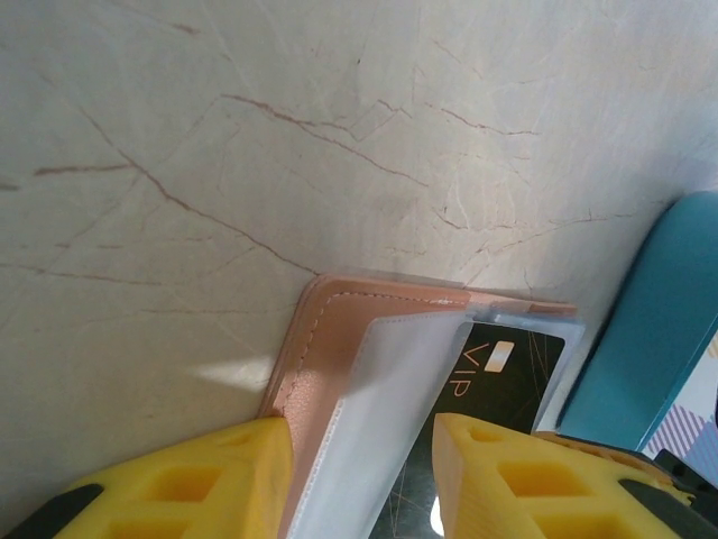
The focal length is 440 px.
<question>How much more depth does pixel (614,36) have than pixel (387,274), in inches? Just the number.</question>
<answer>0.9</answer>
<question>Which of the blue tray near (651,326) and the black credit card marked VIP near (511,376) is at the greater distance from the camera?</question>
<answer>blue tray</answer>
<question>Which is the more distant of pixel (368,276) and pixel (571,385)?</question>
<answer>pixel (571,385)</answer>
